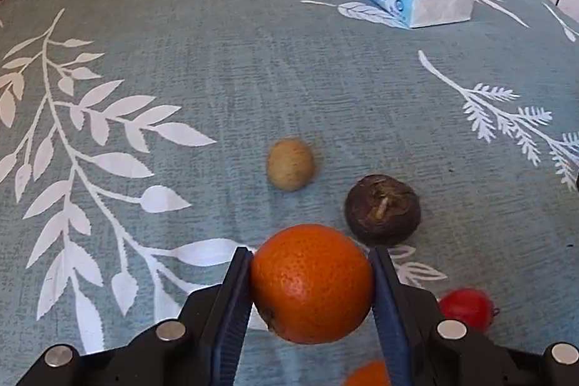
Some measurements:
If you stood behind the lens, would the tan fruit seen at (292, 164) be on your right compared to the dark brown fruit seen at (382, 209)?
no
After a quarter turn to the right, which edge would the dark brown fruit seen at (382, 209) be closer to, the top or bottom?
bottom
